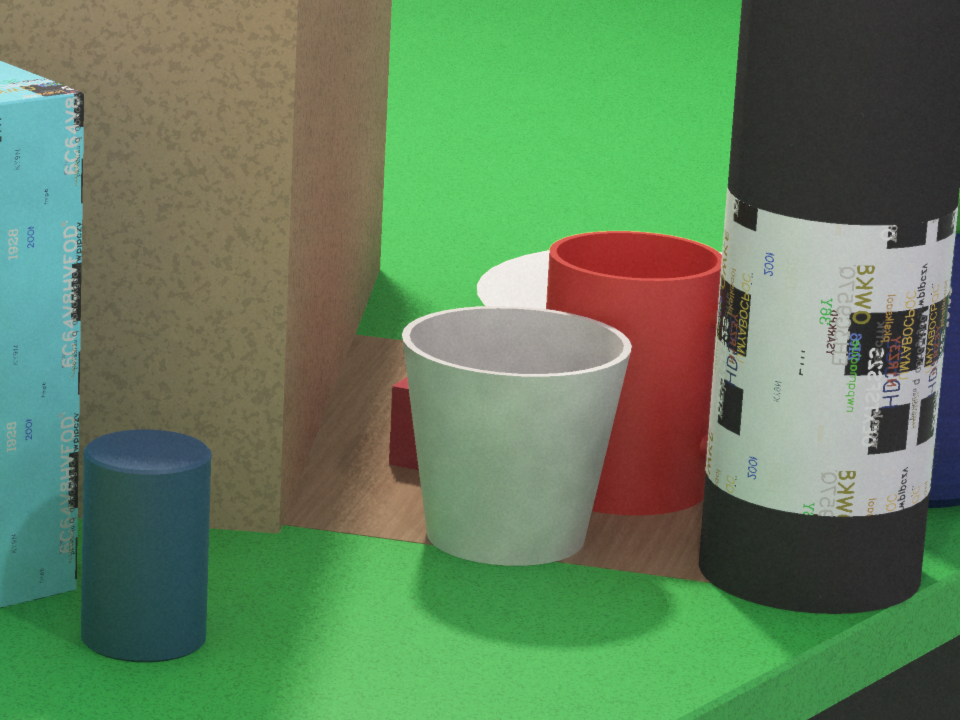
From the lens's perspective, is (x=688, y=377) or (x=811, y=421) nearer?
(x=811, y=421)

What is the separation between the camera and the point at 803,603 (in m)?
1.283

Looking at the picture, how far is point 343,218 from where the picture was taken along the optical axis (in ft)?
4.912

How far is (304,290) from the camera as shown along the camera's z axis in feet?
4.473

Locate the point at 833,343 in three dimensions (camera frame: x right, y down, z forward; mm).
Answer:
(132, -6, 1250)

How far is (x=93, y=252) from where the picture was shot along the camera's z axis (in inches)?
51.44

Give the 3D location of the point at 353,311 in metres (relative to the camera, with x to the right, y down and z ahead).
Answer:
(-0.060, -0.023, 1.574)

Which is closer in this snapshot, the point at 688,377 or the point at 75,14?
the point at 75,14

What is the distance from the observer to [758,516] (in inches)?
50.41

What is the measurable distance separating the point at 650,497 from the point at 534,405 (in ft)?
0.365

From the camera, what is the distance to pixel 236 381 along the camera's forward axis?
131.8 cm

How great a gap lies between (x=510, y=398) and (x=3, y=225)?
0.209 meters

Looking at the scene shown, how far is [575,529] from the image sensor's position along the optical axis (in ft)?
4.339

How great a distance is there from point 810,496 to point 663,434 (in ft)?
0.368

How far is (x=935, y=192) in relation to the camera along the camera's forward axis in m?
1.245

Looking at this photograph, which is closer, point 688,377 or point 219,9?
point 219,9

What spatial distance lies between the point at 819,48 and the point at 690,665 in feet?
0.758
